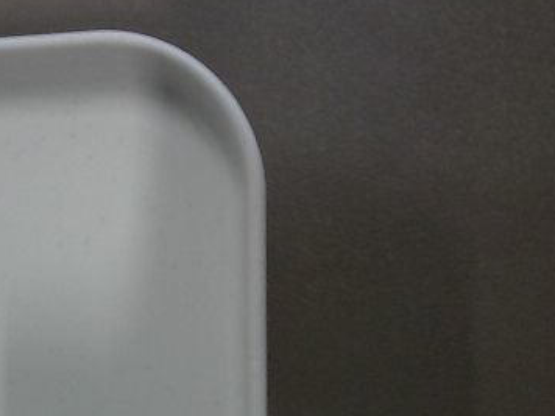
camera-to-point (109, 193) distance (centimetres): 16.8
point (485, 187) to point (109, 193) dist (centimetres): 8.5
direct distance point (209, 398)–point (69, 391) (centimetres): 3.4
point (69, 391) observed depth (centimetres): 16.6
distance camera to point (102, 412) (centimetres): 16.5
point (209, 231) to point (183, 74) straight line (centimetres): 3.7
point (183, 74) depth (centimetres): 16.6
point (209, 231) depth (centimetres): 16.8
